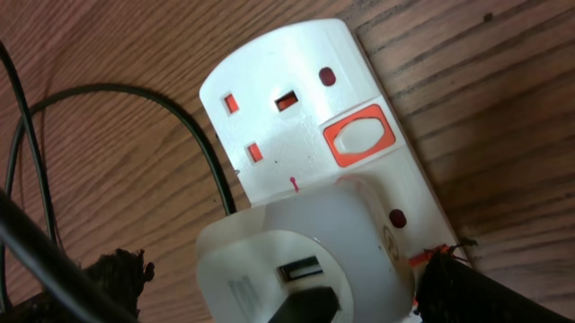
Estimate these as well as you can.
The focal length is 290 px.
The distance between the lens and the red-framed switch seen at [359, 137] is one hundred millimetres.
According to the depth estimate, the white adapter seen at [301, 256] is seventy-eight millimetres from the camera.
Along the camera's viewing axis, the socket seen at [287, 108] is one hundred seven millimetres out.
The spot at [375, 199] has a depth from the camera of eighty-seven millimetres.
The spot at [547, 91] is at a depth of ninety-six millimetres.
